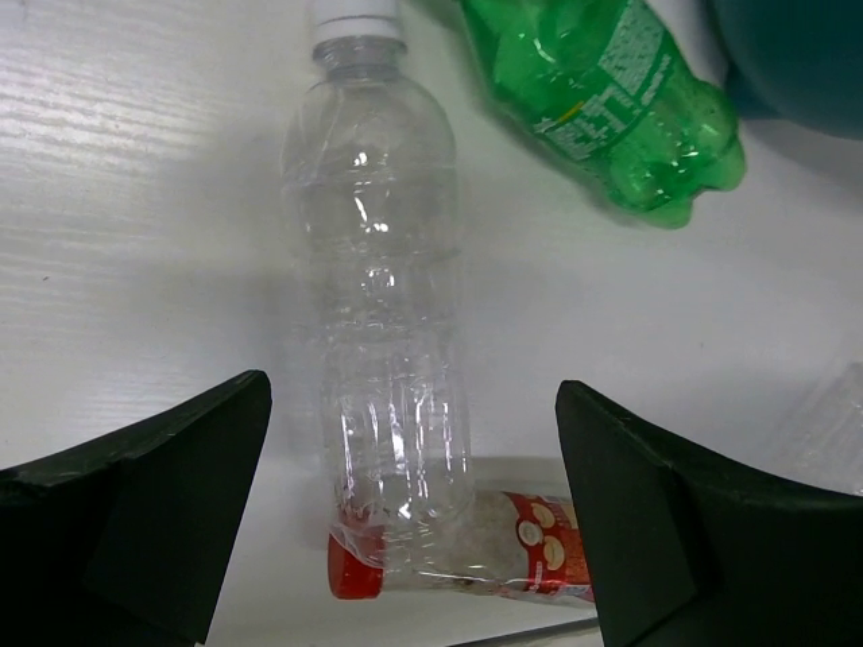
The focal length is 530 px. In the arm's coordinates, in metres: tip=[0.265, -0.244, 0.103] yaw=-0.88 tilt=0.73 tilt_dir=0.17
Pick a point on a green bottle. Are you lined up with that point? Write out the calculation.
Green bottle: at (591, 74)
Spot straight below the gripper: (333, 315)
Error right in the image ~ 0.079 m
Error up in the image ~ 0.093 m
Image right, in the arm's axes = (cos(yaw), sin(yaw)) = (cos(-0.88), sin(-0.88)) = (0.637, -0.771)
Image up, in the arm's axes = (-sin(yaw), cos(yaw)) = (0.771, 0.637)
Move = error right * image right + error up * image up = 0.079 * (0.637, -0.771) + 0.093 * (0.771, 0.637) = (0.122, -0.002) m
Target = tip + move = (0.265, -0.244) + (0.122, -0.002) = (0.387, -0.246) m
Length of the move = sqrt(0.122**2 + (-0.002)**2) = 0.122 m
Lined up (within 0.02 m)? 0.122 >= 0.02, so no
